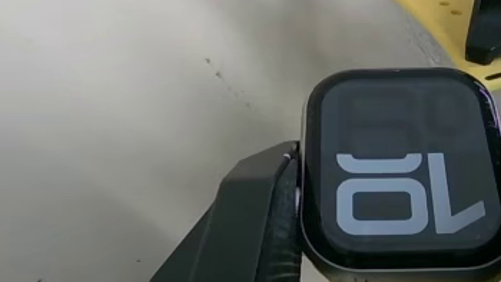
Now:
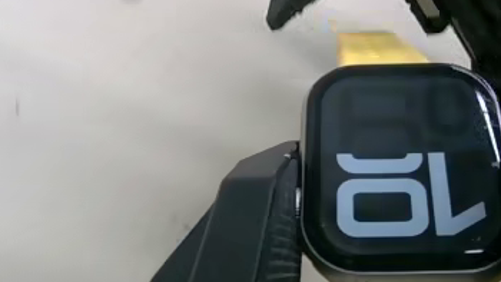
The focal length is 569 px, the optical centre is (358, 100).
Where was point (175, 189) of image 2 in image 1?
[197, 6]
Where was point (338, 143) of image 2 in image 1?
moved
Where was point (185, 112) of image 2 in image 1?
out of view
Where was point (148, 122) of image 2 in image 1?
out of view
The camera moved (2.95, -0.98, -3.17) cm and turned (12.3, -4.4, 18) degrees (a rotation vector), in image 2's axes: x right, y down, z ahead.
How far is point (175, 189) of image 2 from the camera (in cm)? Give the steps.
Match in image 1: (197, 6)
Lens distortion: small
Corrected for the turn = (197, 6) rotated by (-12.3, 4.4, -18) degrees = (241, 174)
Shift in x = 241 - 175 = 66 px
Pixels from centre = 241 - 358 = -117 px
Depth = (focal length · move right - pixels from centre · move ahead) / shift = (569 · 2.95 - (-117) · (-3.17)) / 66 = (1678.55 - 370.89) / 66 = 1307.66 / 66 = 19.8 cm
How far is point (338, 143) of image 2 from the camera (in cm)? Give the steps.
Match in image 1: it moved, so can't triangulate
Estimated depth ≈ 9.7 cm
